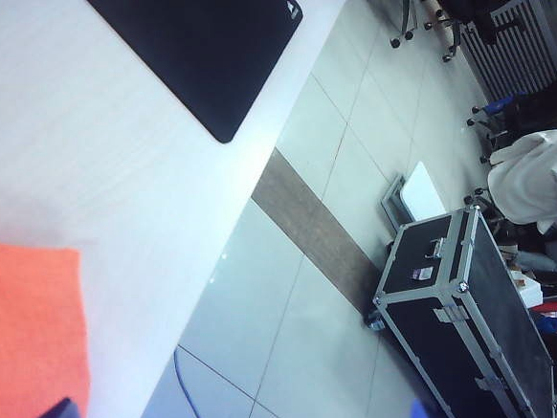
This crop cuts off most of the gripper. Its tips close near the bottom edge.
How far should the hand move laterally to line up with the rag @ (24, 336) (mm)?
Something like 144 millimetres to the left.
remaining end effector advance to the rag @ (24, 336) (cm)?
Close to 12.8 centimetres.
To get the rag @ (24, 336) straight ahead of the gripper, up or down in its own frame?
Go down.
